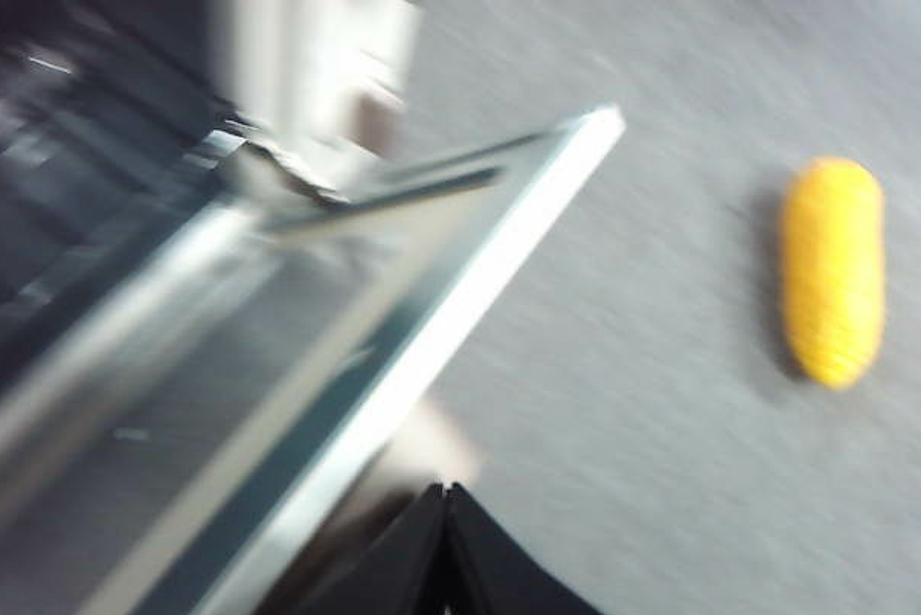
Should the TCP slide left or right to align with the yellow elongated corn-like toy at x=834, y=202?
right
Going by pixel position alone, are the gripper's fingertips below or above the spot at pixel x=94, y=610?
above
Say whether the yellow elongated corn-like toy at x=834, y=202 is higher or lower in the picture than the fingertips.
higher
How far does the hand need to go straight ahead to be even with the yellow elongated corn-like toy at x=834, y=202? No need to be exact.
10 in
